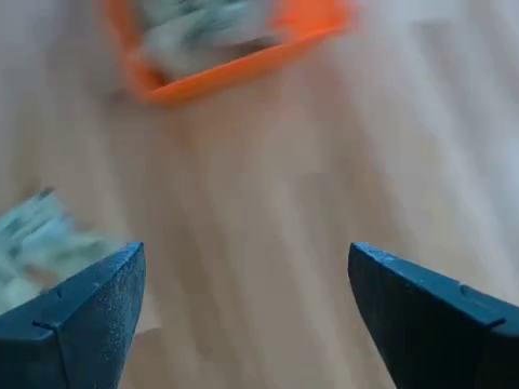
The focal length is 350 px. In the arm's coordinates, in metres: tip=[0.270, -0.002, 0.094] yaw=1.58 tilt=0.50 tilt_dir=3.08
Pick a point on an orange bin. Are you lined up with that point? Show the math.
Orange bin: pixel (310, 19)
Spot straight below the gripper: (229, 250)
Offset right in the picture ≈ 0.042 m
Offset up in the picture ≈ 0.128 m
Picture right, in the arm's axes = (cos(yaw), sin(yaw)) = (cos(1.58), sin(1.58)) = (-0.009, 1.000)
Picture up, in the arm's axes = (-sin(yaw), cos(yaw)) = (-1.000, -0.009)
Move = offset right * picture right + offset up * picture up = 0.042 * (-0.009, 1.000) + 0.128 * (-1.000, -0.009) = (-0.128, 0.041) m
Target = tip + move = (0.270, -0.002) + (-0.128, 0.041) = (0.142, 0.039) m
Distance to move = sqrt((-0.128)^2 + 0.041^2) = 0.134 m
Lined up (within 0.02 m)? 0.134 >= 0.02, so no
